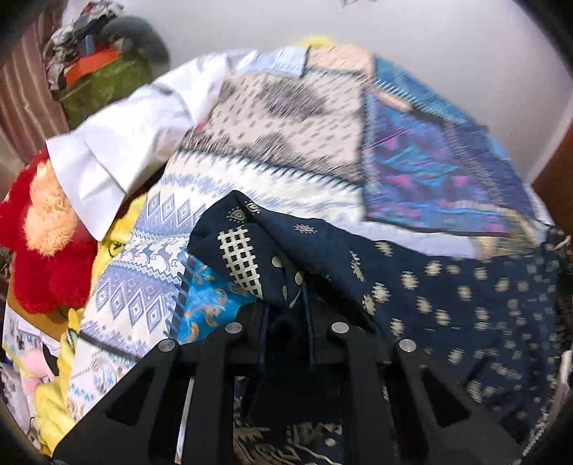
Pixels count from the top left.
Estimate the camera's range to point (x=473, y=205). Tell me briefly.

Somewhere near 8.0 inches.

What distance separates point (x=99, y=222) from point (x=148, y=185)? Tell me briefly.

About 3.3 inches, straight-line.

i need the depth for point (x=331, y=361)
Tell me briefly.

2.5 inches.

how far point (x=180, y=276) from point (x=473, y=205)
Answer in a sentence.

My estimate is 13.1 inches.

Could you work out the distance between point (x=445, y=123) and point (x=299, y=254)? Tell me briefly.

Approximately 18.4 inches.

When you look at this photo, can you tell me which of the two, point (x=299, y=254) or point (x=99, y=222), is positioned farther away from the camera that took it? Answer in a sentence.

Point (x=99, y=222) lies farther out.

